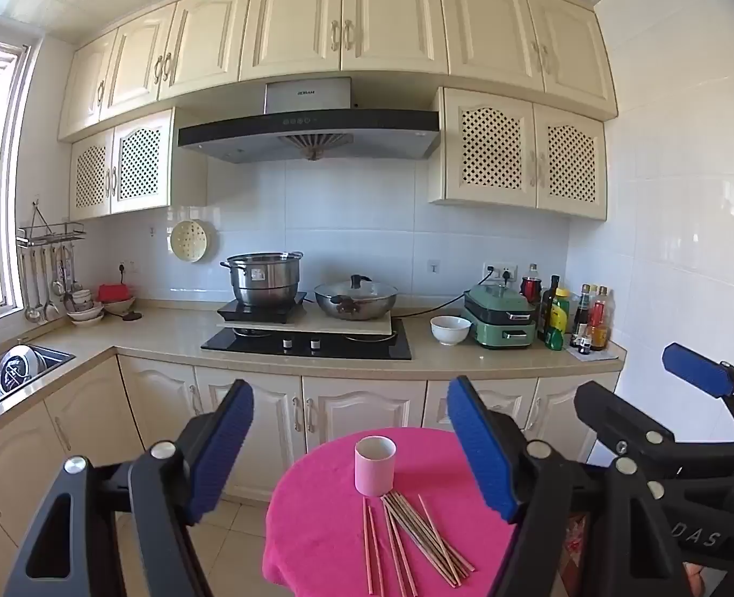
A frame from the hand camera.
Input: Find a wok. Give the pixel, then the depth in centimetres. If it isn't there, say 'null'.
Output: [356, 297], 118.2 cm
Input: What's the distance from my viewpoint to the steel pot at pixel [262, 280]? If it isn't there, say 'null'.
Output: 117.6 cm
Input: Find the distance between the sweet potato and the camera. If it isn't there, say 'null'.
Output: null
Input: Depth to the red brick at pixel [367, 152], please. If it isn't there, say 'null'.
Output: null
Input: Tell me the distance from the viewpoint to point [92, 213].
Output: 119.2 cm
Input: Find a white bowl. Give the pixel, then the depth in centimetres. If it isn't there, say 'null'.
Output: [450, 329], 117.2 cm
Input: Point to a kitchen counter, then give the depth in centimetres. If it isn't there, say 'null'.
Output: [174, 336], 120.6 cm
